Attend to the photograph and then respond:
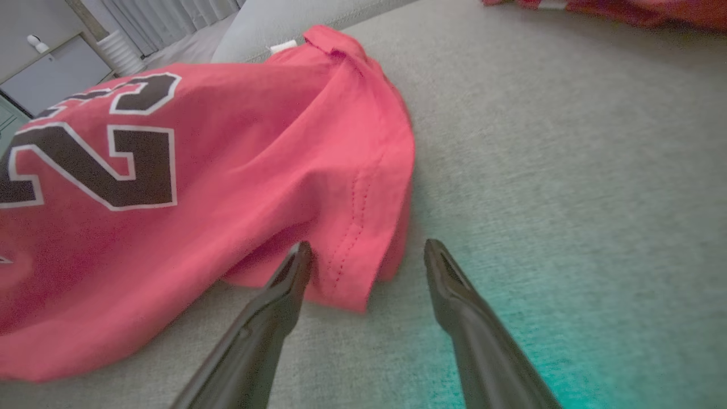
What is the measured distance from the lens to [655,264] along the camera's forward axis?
82mm

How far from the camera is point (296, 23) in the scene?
49.7 cm

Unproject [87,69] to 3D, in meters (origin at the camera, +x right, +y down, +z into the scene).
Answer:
(-2.149, -1.237, 2.060)

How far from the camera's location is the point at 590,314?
3.14 inches

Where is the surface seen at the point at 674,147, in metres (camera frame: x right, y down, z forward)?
(0.118, -0.030, 0.100)

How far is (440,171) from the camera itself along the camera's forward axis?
0.412 feet

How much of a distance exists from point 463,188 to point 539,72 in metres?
0.088

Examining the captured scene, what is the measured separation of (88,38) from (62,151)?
3.225 m

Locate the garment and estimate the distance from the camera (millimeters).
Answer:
[227,170], 155 millimeters

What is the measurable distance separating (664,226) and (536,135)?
58mm

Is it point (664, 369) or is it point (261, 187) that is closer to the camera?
point (664, 369)

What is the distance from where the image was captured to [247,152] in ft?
0.524

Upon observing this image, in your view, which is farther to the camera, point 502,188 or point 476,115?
point 476,115

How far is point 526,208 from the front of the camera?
0.104 meters

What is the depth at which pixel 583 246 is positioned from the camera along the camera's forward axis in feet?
0.298

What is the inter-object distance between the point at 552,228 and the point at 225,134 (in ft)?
0.548

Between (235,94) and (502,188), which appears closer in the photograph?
(502,188)

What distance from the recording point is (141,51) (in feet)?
10.183
